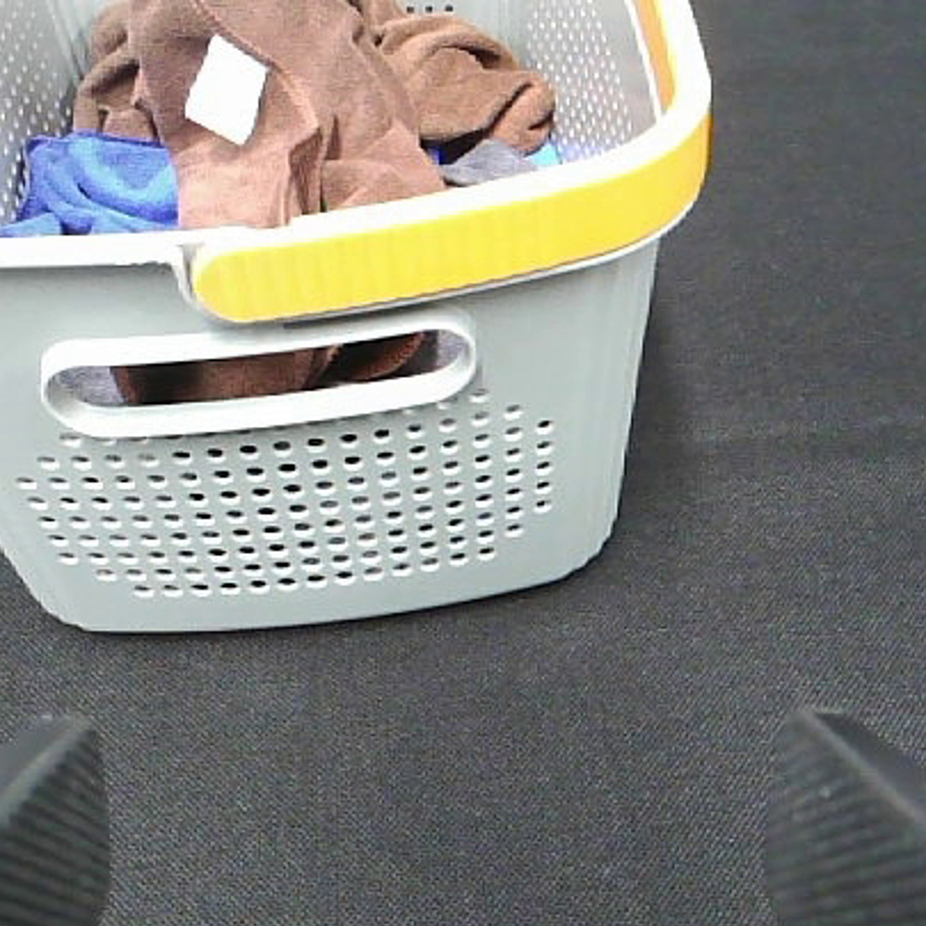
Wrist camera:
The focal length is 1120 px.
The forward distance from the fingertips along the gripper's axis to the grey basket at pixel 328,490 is 9in.
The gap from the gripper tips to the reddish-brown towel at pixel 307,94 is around 16in.
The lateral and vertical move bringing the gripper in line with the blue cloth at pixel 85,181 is 6in left and 1in up.
